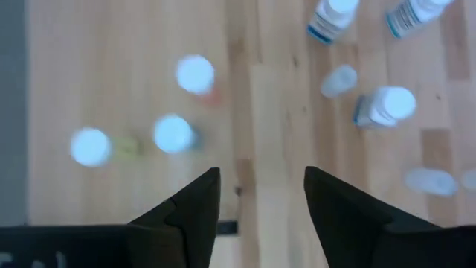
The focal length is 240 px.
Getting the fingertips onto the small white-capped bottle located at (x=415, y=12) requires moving two hundred thirty-one millimetres to the right, one hundred four millimetres up and two hundred seventy-three millimetres forward.
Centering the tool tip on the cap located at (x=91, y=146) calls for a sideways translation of one hundred fifteen millimetres to the left.
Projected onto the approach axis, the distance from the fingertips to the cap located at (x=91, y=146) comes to fifty-nine millimetres.
